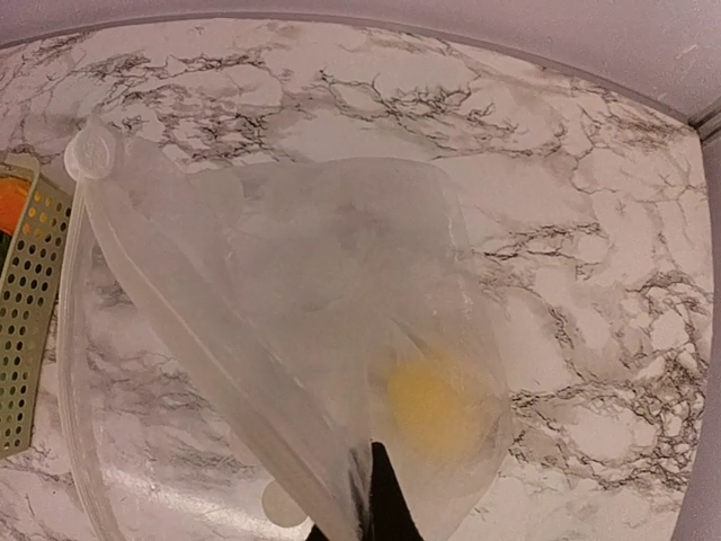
Measure the straight-line distance from the surface at (617, 374) to the surface at (593, 325).
Answer: approx 5.5 centimetres
Which one is more in the foreground, the surface at (416, 486) or the surface at (241, 206)?
Answer: Going with the surface at (416, 486).
Estimate depth: the surface at (366, 196).
Answer: Somewhere near 31.8 centimetres.
Where along the depth axis is the surface at (593, 325), counting from the camera?
Answer: Close to 29.6 centimetres.
In three-dimensional space, how far apart are the surface at (428, 233) and the surface at (416, 486)?
Answer: It's about 20.2 centimetres.
Estimate the distance between the camera and the surface at (617, 374).
Answer: Maybe 28.7 centimetres.
Please tell me the depth of the surface at (428, 233) as seen from the camera.
Answer: About 31.2 centimetres.
does the surface at (673, 389) sit further than 45 centimetres away from the lens
Yes or no?
Answer: No.
